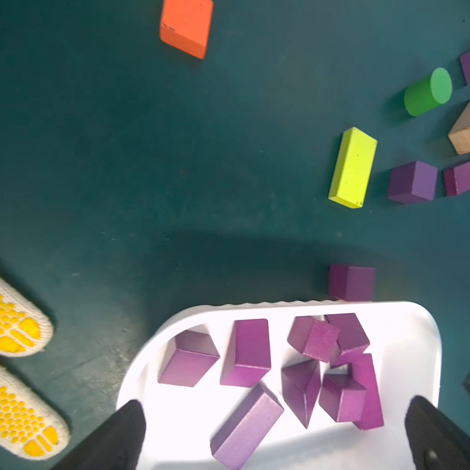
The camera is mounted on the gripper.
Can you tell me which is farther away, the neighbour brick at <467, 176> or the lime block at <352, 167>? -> The neighbour brick, I'd say.
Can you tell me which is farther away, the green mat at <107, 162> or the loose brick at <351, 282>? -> The loose brick, I'd say.
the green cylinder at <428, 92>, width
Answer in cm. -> Something like 2.8cm.
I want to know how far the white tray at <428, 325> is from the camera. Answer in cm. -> The white tray at <428, 325> sits about 21.8cm away.
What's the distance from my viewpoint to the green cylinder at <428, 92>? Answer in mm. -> The camera is 244mm from the green cylinder at <428, 92>.
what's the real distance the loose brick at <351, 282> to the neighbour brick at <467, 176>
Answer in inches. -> Estimated: 7.7in.
